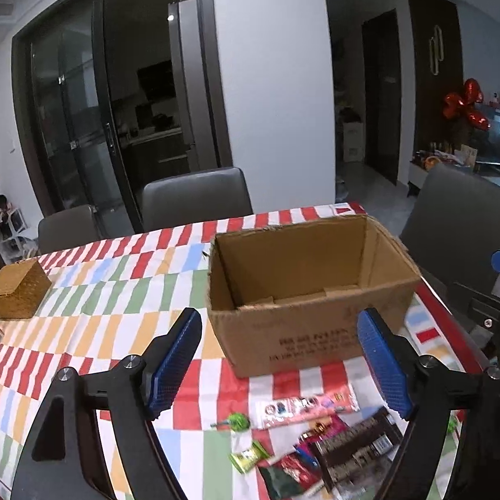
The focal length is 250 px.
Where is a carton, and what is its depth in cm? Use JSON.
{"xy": [288, 292], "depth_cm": 42.2}
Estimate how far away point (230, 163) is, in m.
1.36
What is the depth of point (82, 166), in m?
1.29
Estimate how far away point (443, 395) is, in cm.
5.7
